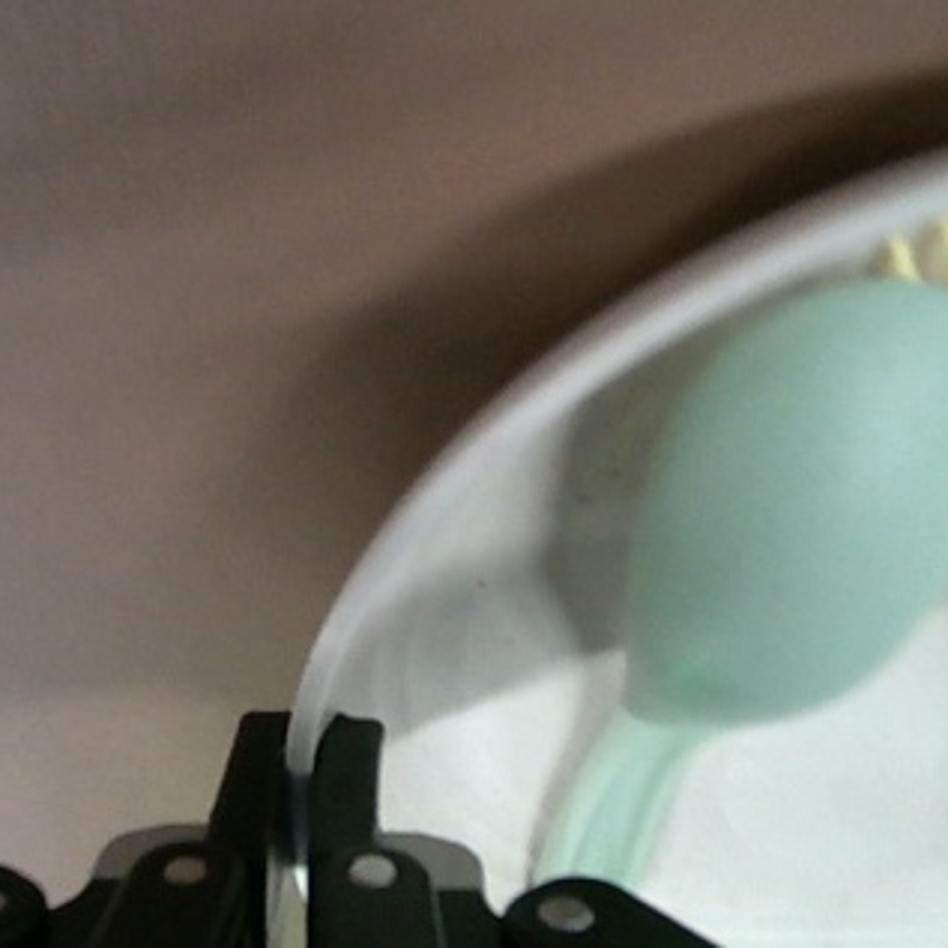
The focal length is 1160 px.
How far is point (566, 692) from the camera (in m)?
0.163
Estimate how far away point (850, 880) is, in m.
0.197
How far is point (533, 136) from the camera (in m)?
0.122
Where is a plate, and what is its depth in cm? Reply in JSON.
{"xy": [844, 841], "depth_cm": 19.0}
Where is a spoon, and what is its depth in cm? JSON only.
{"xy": [826, 468], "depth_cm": 12.6}
